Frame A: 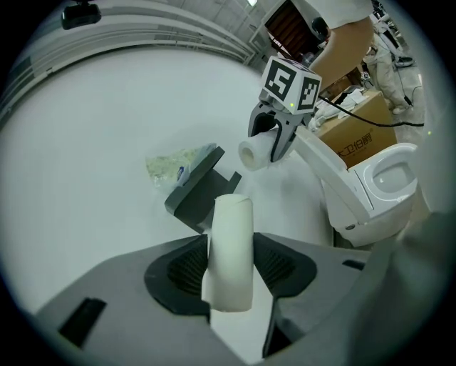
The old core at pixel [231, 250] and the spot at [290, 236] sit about 0.427 m from each other.
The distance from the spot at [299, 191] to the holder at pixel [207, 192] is 0.510 m.
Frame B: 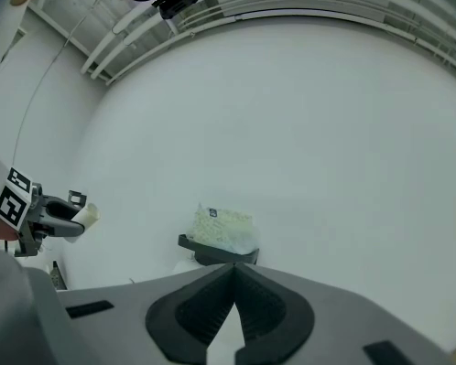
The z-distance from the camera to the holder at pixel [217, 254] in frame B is 0.245 m.
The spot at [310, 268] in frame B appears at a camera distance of 0.252 m.
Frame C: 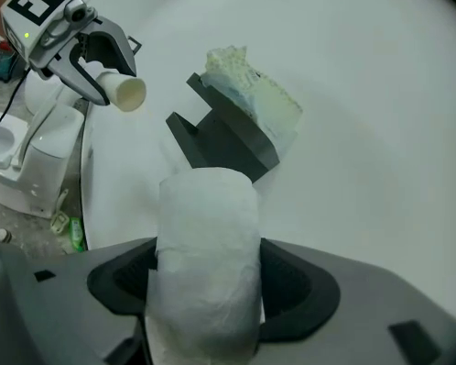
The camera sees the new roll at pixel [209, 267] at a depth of 0.065 m.
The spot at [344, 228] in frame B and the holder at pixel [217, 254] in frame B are 0.298 m apart.
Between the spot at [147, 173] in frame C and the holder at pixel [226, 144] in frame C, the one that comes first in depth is the holder at pixel [226, 144] in frame C.
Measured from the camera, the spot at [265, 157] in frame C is 0.153 m away.
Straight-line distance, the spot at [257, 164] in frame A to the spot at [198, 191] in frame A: 0.161 m.
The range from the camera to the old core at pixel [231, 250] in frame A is 0.074 m.
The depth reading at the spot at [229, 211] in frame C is 0.077 m.
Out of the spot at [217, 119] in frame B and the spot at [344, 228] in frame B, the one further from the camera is the spot at [217, 119] in frame B.
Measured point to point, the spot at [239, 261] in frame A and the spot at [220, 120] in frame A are 0.486 m apart.
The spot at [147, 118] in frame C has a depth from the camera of 0.366 m.
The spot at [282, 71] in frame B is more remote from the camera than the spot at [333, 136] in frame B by 0.136 m.
